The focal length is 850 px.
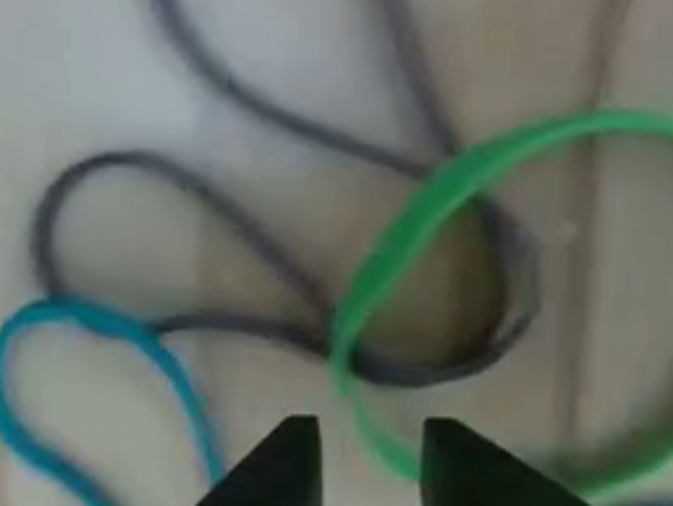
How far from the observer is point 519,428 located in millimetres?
122

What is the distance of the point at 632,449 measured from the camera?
120 millimetres

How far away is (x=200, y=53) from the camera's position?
0.389 ft

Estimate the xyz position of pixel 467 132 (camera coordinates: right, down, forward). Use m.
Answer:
(0.017, -0.016, 0.115)

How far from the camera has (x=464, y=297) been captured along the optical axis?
0.120 meters

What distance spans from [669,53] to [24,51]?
3.41 inches

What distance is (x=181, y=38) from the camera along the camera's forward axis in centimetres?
11.8

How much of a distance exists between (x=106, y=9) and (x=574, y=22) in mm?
62

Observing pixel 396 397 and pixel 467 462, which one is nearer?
pixel 467 462

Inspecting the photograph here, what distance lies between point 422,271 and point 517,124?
0.076 feet

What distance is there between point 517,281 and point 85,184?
0.207 feet

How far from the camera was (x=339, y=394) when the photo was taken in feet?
0.411

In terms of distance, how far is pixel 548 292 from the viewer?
118 mm

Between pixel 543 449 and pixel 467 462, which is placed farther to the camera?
pixel 543 449

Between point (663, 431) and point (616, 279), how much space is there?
0.90 inches

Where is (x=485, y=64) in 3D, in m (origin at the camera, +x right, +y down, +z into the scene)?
(0.019, -0.024, 0.113)

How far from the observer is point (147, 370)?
0.129 metres

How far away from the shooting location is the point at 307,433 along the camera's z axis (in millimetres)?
101

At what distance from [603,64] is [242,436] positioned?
2.87 inches

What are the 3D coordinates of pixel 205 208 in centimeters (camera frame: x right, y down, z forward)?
(-1.9, -0.6, 12.3)

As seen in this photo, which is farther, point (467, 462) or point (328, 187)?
point (328, 187)
